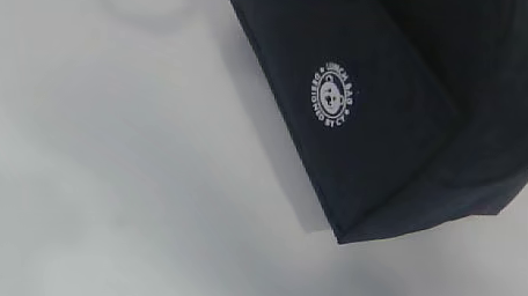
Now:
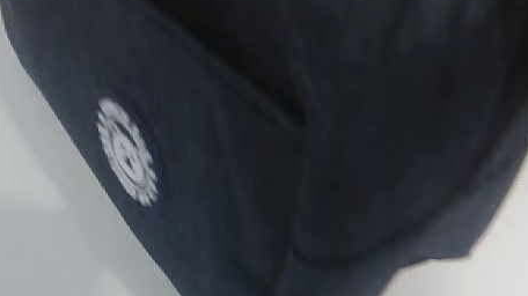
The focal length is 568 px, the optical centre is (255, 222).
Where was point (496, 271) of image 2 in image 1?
out of view
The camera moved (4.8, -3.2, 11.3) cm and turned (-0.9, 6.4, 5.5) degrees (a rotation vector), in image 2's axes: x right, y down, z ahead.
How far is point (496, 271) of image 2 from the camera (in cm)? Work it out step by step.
Same point in image 1: out of view, so can't triangulate
Depth by eye ≈ 30.0 cm
